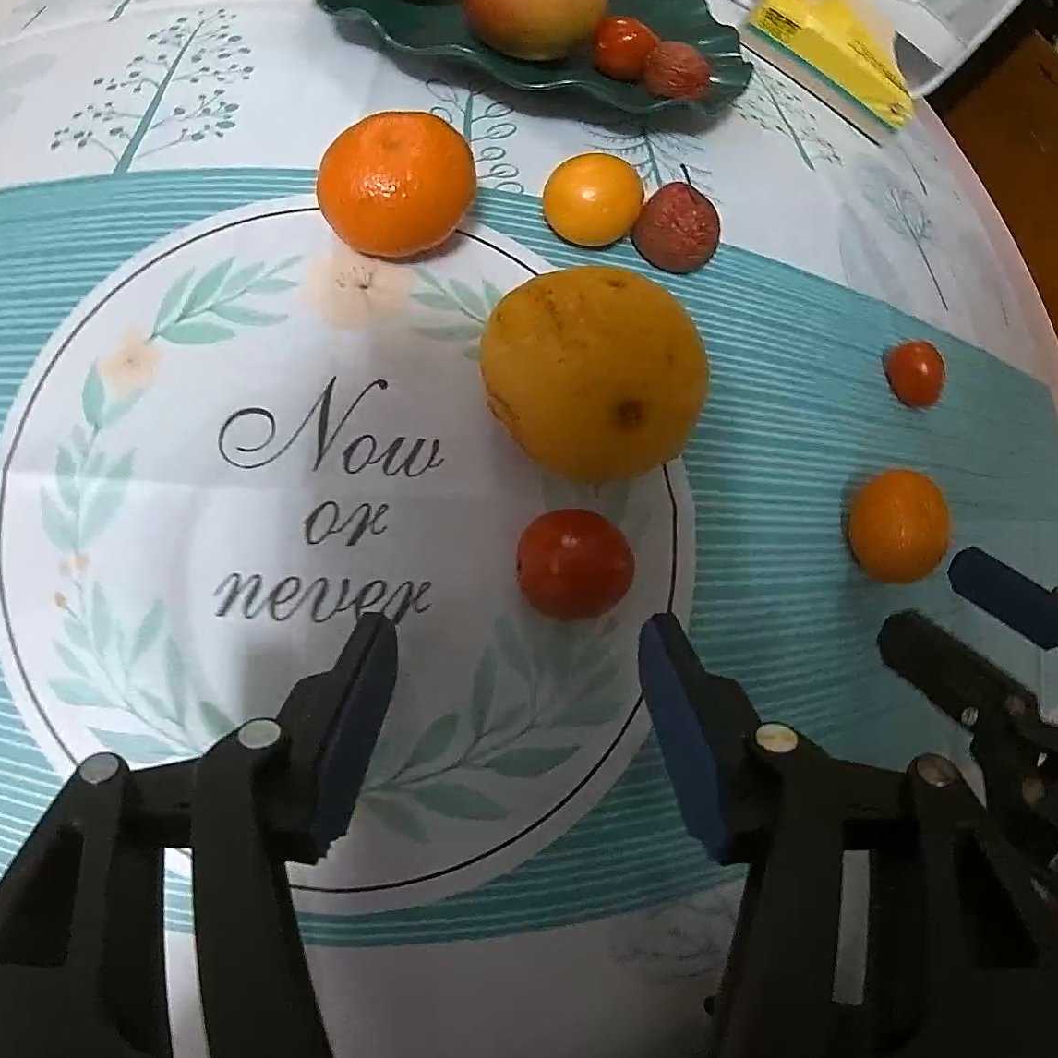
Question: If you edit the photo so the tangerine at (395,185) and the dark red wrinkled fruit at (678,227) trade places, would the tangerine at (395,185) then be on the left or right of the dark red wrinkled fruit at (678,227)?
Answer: Right.

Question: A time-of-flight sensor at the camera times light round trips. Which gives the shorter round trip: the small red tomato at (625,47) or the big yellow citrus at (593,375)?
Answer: The big yellow citrus.

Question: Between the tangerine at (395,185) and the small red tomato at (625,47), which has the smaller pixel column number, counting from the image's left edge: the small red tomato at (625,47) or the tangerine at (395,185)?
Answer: The tangerine.

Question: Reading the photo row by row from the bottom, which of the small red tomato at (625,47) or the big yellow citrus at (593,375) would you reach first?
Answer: The big yellow citrus.

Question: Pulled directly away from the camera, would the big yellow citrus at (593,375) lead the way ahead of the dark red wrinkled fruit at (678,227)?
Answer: No.

